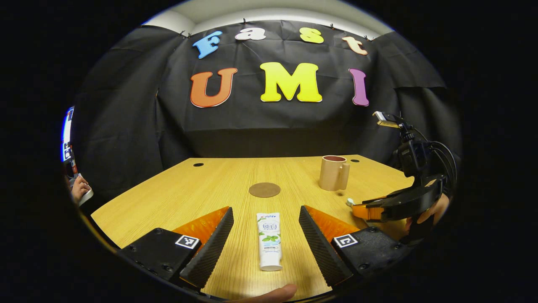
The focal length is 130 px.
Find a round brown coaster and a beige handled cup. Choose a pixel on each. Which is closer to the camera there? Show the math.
Round brown coaster: pixel (264, 190), depth ≈ 37.5 cm
Beige handled cup: pixel (335, 167), depth ≈ 33.1 cm
Comparison: 33.1 < 37.5
Closer: beige handled cup
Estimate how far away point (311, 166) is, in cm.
58.4
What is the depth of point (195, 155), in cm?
73.5
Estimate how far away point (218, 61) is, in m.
0.617
